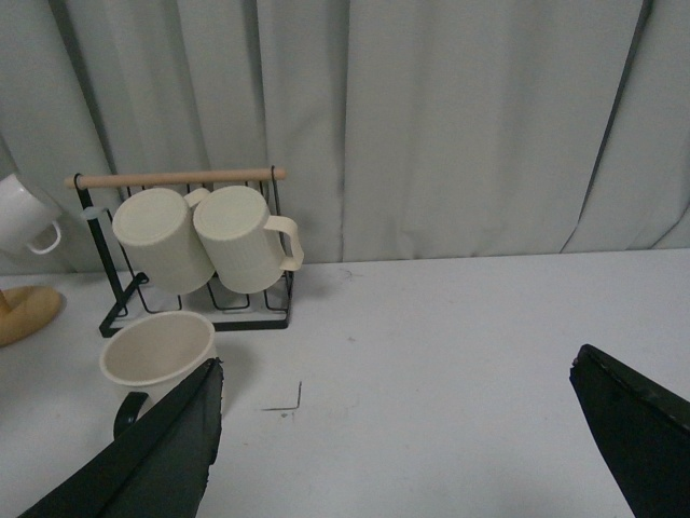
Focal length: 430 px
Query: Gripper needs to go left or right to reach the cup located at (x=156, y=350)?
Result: Left
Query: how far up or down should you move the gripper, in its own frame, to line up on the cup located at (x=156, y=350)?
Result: Down: 8.1 inches
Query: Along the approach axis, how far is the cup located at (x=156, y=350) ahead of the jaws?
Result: 9.3 inches
